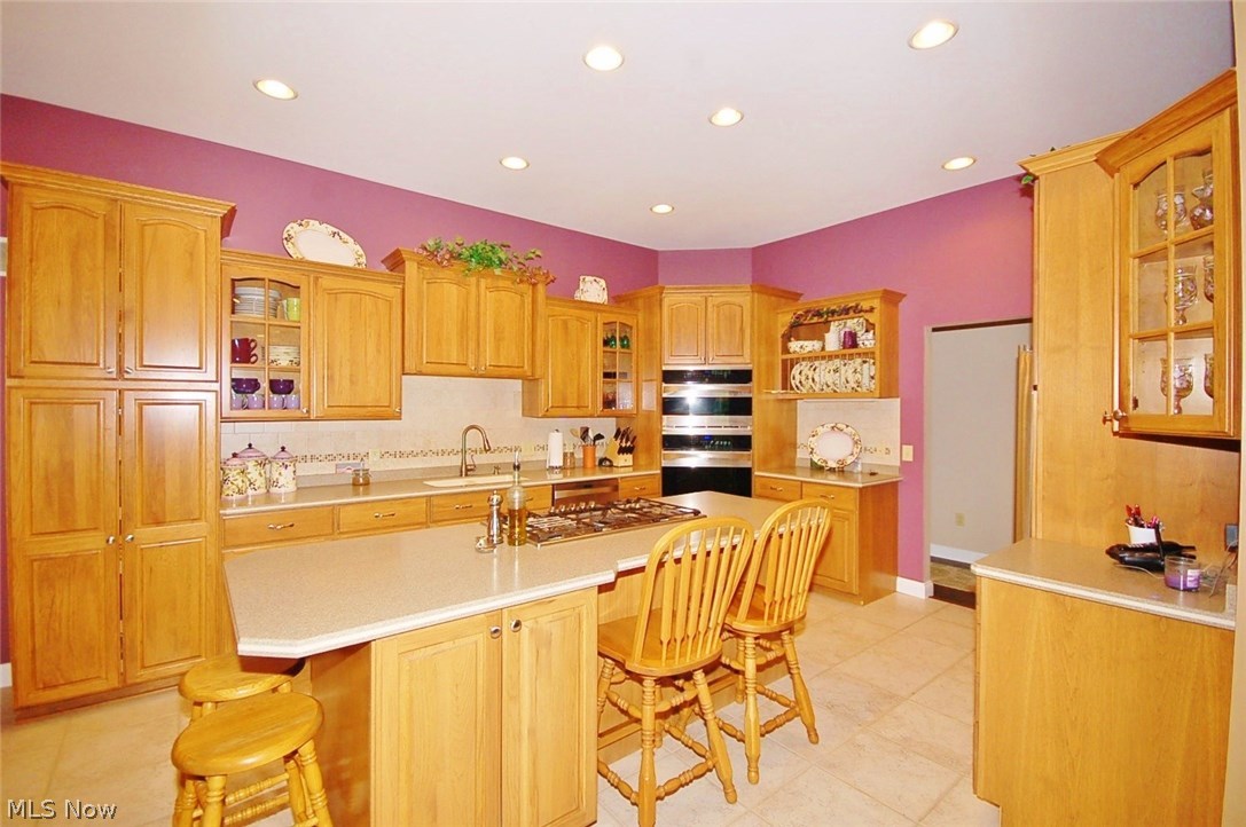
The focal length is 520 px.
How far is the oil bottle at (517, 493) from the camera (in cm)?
219.3
